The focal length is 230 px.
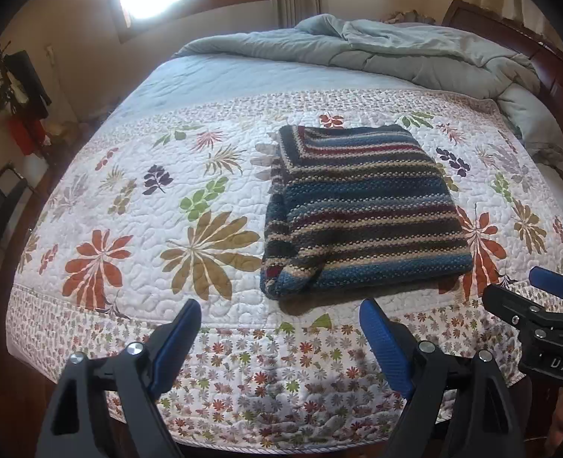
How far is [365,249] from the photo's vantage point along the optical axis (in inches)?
8.95

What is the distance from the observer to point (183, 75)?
0.831m

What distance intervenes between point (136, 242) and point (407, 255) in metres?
0.372

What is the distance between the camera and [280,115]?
500 millimetres

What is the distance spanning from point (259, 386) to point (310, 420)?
0.220 ft

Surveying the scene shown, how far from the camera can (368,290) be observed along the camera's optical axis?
25.5cm

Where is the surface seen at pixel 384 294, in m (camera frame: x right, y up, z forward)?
(0.125, -0.078, 0.251)

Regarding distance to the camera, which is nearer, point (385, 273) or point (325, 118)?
point (385, 273)

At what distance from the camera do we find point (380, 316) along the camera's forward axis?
99 millimetres

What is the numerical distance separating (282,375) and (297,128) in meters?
0.324

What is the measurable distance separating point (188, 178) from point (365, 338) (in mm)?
376

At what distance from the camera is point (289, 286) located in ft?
0.675

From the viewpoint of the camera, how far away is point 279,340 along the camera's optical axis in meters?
0.231

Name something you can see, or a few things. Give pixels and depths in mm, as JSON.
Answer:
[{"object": "striped knitted garment", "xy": [362, 211], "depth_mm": 239}, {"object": "floral quilt", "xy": [138, 215], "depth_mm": 340}]

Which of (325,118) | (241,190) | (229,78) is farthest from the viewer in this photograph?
(229,78)

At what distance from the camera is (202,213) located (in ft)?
1.109

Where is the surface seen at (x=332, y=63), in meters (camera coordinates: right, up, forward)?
(0.203, 0.656, 0.722)

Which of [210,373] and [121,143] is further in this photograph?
[121,143]
